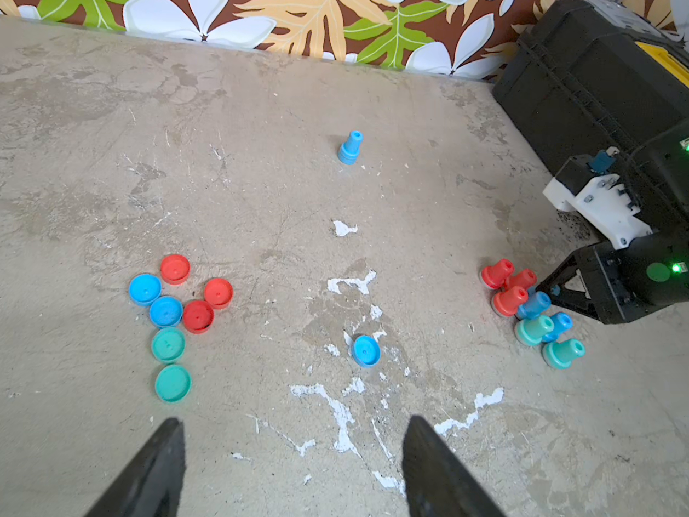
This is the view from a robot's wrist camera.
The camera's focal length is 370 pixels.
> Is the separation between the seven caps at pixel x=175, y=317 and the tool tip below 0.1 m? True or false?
false
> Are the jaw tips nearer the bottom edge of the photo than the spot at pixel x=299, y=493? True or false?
false
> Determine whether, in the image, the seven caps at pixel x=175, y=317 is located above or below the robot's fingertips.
above
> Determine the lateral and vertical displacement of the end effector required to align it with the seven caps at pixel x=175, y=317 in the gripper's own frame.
left by 0.104 m, down by 0.116 m
